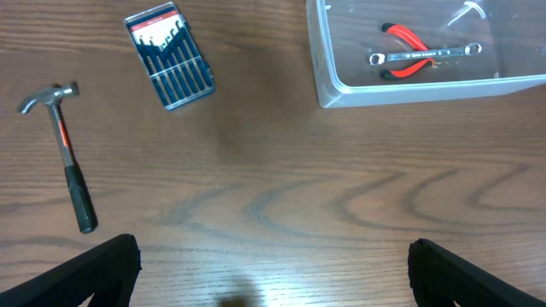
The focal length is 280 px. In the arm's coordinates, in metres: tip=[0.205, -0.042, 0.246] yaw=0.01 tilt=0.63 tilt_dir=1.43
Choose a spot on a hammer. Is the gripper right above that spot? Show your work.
Hammer: at (49, 96)
Where the gripper would land: (250, 213)
Error right in the image ≈ -0.249 m
Error up in the image ≈ 0.139 m
Image right, in the arm's axes = (cos(yaw), sin(yaw)) = (cos(0.01), sin(0.01)) = (1.000, 0.010)
Image up, in the arm's axes = (-sin(yaw), cos(yaw)) = (-0.010, 1.000)
Move = error right * image right + error up * image up = -0.249 * (1.000, 0.010) + 0.139 * (-0.010, 1.000) = (-0.250, 0.137) m
Target = tip + move = (0.205, -0.042) + (-0.250, 0.137) = (-0.045, 0.095) m
Distance to move = sqrt((-0.250)^2 + 0.137^2) = 0.285 m
Lined up (within 0.02 m)? 0.285 >= 0.02, so no
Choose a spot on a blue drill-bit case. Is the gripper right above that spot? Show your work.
Blue drill-bit case: at (177, 66)
Where the gripper would land: (250, 213)
Error right in the image ≈ -0.098 m
Error up in the image ≈ 0.184 m
Image right, in the arm's axes = (cos(yaw), sin(yaw)) = (cos(0.01), sin(0.01)) = (1.000, 0.010)
Image up, in the arm's axes = (-sin(yaw), cos(yaw)) = (-0.010, 1.000)
Move = error right * image right + error up * image up = -0.098 * (1.000, 0.010) + 0.184 * (-0.010, 1.000) = (-0.100, 0.183) m
Target = tip + move = (0.205, -0.042) + (-0.100, 0.183) = (0.105, 0.141) m
Distance to move = sqrt((-0.100)^2 + 0.183^2) = 0.209 m
Lined up (within 0.02 m)? 0.209 >= 0.02, so no
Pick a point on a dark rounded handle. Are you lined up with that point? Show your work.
Dark rounded handle: at (86, 217)
Where the gripper would land: (250, 213)
Error right in the image ≈ -0.190 m
Error up in the image ≈ -0.004 m
Image right, in the arm's axes = (cos(yaw), sin(yaw)) = (cos(0.01), sin(0.01)) = (1.000, 0.010)
Image up, in the arm's axes = (-sin(yaw), cos(yaw)) = (-0.010, 1.000)
Move = error right * image right + error up * image up = -0.190 * (1.000, 0.010) + (-0.004) * (-0.010, 1.000) = (-0.190, -0.006) m
Target = tip + move = (0.205, -0.042) + (-0.190, -0.006) = (0.015, -0.048) m
Distance to move = sqrt((-0.190)^2 + (-0.006)^2) = 0.190 m
Lined up (within 0.02 m)? 0.190 >= 0.02, so no
